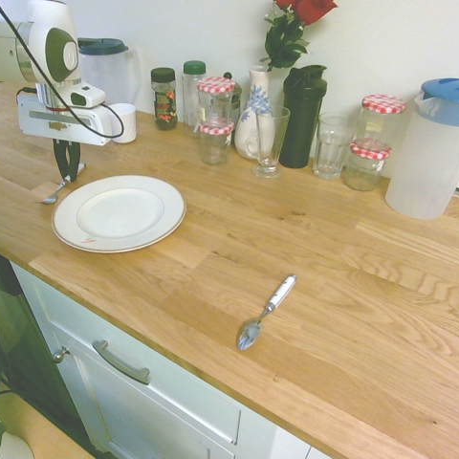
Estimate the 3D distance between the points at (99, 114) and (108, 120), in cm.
3.0
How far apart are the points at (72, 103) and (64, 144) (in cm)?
11.7
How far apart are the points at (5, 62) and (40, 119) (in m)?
0.180
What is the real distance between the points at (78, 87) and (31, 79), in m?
0.116
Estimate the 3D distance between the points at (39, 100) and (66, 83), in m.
0.070
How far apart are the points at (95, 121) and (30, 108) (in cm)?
15.0
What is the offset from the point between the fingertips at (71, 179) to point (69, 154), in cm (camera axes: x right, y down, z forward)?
1.1, -4.8, -4.5
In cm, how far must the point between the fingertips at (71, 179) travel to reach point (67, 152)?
6.9
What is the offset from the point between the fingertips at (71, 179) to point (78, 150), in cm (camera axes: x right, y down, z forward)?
3.0, -5.7, -3.7
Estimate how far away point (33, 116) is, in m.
0.788
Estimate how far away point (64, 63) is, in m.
0.634
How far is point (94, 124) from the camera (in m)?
0.756
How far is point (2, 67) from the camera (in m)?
0.615
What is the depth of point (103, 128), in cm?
76.2
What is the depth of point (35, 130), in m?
0.801
